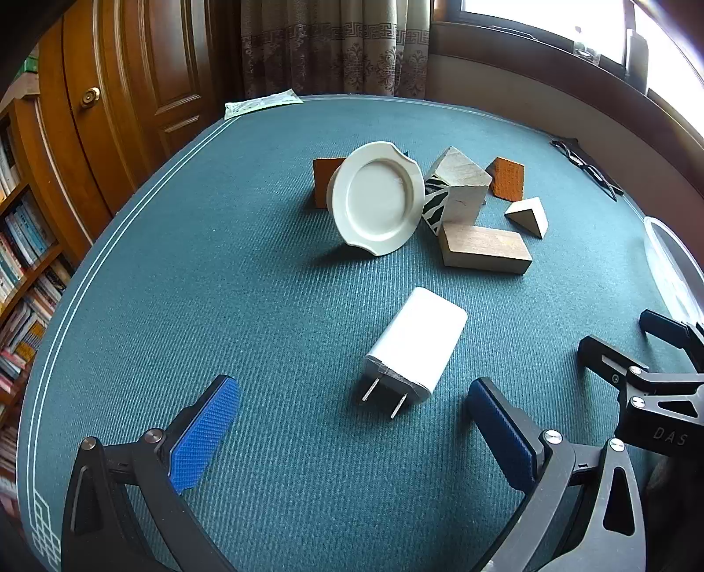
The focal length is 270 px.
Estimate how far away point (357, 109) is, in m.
0.353
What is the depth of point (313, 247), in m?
0.163
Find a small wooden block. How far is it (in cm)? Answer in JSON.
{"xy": [467, 247], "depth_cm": 14.6}
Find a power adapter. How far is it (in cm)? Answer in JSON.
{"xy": [407, 360], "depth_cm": 9.6}
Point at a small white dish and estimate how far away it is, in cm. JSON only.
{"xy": [377, 189], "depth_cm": 14.2}
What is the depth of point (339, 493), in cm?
8.4
